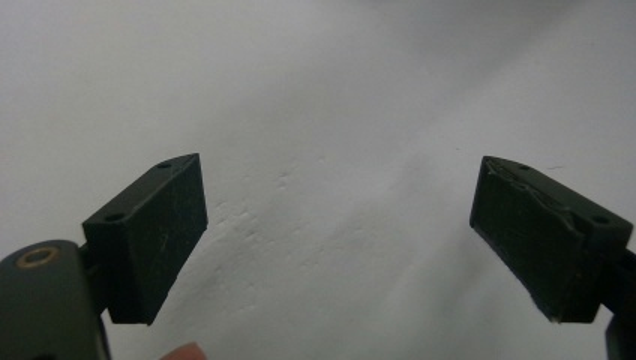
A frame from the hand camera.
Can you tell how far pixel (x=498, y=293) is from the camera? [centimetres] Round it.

about 11 centimetres

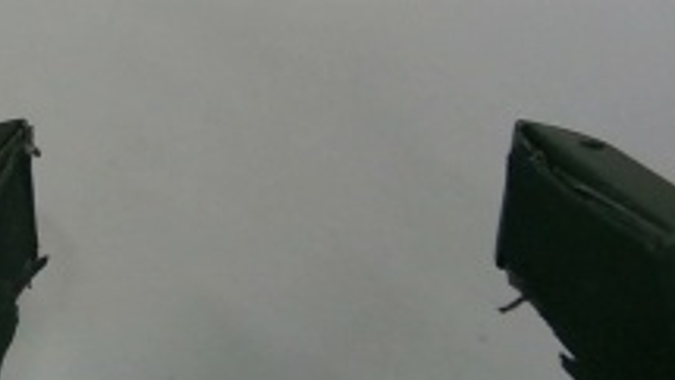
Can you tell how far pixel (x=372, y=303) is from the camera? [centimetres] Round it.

about 18 centimetres

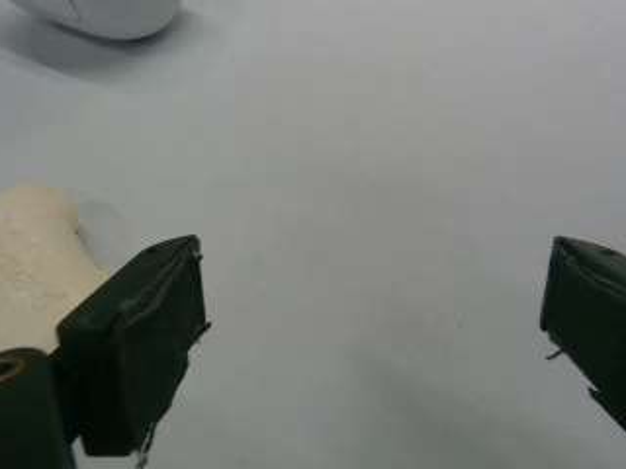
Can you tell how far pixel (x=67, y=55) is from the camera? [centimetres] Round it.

about 27 centimetres

